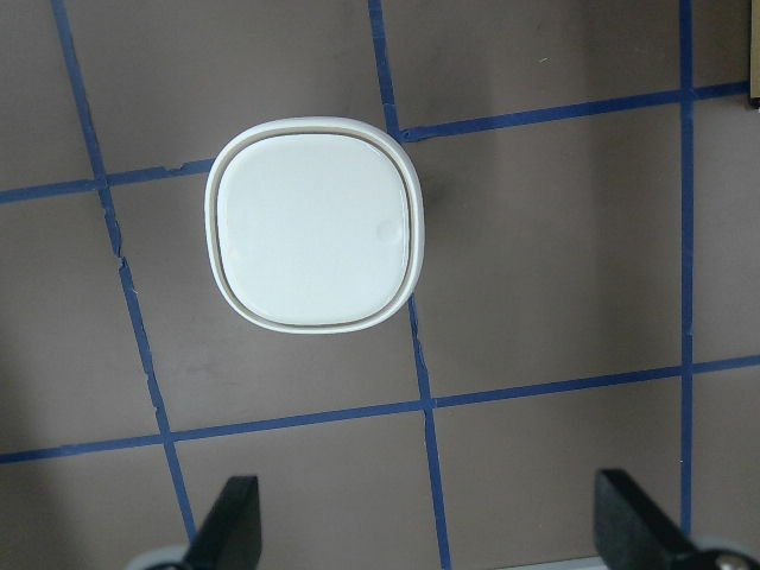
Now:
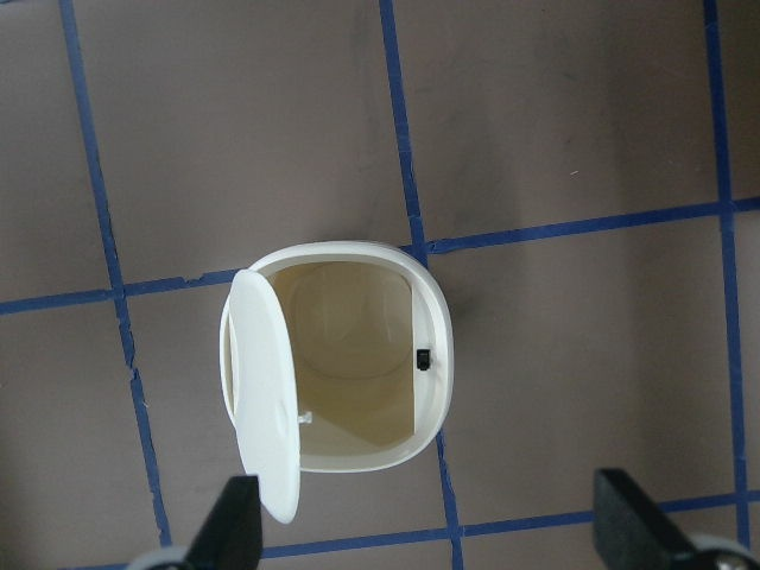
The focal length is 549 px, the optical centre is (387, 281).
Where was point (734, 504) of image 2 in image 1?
[680, 375]
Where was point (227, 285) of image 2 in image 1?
[207, 174]
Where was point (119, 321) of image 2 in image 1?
[104, 211]
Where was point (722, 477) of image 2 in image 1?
[670, 351]
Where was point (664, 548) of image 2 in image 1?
on the gripper
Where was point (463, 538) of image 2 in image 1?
[435, 409]
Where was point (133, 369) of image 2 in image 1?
[121, 258]
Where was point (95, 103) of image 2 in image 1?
out of view
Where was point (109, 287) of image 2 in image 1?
[92, 178]
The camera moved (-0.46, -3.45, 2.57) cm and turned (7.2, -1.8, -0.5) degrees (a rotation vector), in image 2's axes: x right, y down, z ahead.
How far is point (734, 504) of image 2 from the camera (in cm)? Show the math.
Same point in image 1: (680, 375)
Lens distortion: small
Corrected for the turn = (680, 375) rotated by (-7.2, 1.8, 0.5) degrees = (711, 453)
Shift in y = 453 - 504 = -51 px
Pixels from centre = 453 - 281 = 172 px
Depth = (focal length * move down - pixels from centre * move ahead) / shift = (549 * (-3.45) - 172 * 2.57) / (-51) = (-1894.05 - 442.04) / (-51) = -2336.09 / (-51) = 45.8 cm
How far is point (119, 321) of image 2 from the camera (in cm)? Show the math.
Same point in image 1: (104, 211)
Lens distortion: small
Corrected for the turn = (104, 211) rotated by (-7.2, 1.8, 0.5) degrees = (128, 279)
Shift in y = 279 - 321 = -42 px
Pixels from centre = 279 - 281 = -2 px
Depth = (focal length * move down - pixels from centre * move ahead) / shift = (549 * (-3.45) - (-2) * 2.57) / (-42) = (-1894.05 - (-5.14)) / (-42) = -1888.91 / (-42) = 45.0 cm
